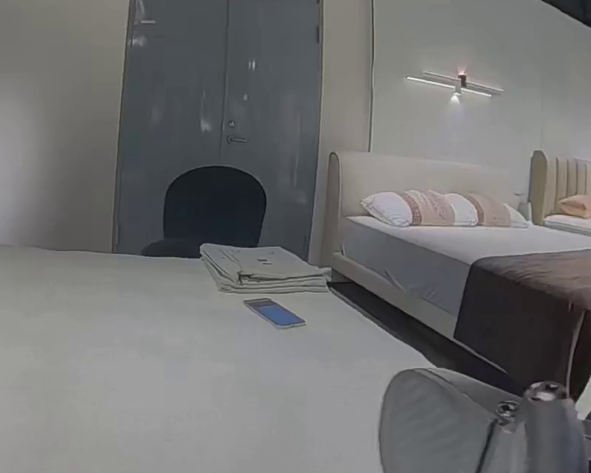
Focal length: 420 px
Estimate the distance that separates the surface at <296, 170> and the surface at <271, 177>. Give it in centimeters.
Straight line: 20 centimeters.
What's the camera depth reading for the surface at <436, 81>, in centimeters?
Somewhere near 340 centimeters.
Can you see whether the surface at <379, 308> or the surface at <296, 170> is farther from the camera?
Farther: the surface at <296, 170>
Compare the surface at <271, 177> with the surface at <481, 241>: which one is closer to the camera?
The surface at <481, 241> sits closer.
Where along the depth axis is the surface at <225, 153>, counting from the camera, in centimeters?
Its depth is about 288 centimeters.
